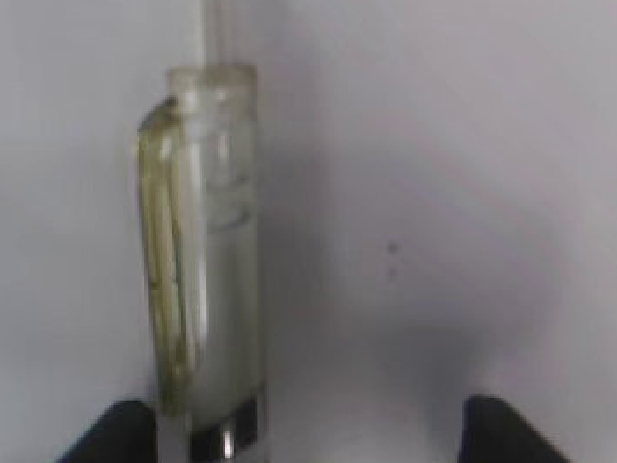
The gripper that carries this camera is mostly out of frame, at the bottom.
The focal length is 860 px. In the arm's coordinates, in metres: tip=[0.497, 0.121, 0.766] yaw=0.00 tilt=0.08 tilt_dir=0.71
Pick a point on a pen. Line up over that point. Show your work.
Pen: at (208, 370)
Spot straight below the gripper: (306, 442)
Error right in the image ≈ -0.013 m
Error up in the image ≈ 0.016 m
Image right, in the arm's axes = (cos(yaw), sin(yaw)) = (cos(0.00), sin(0.00)) = (1.000, 0.000)
Image up, in the arm's axes = (-sin(yaw), cos(yaw)) = (0.000, 1.000)
Move = error right · image right + error up · image up = -0.013 · (1.000, 0.000) + 0.016 · (0.000, 1.000) = (-0.013, 0.016) m
Goal = tip + move = (0.497, 0.121) + (-0.013, 0.016) = (0.484, 0.137) m
Length of the move = √((-0.013)² + 0.016²) = 0.021 m
Lined up already (within 0.02 m)? 0.021 ≥ 0.02, so no
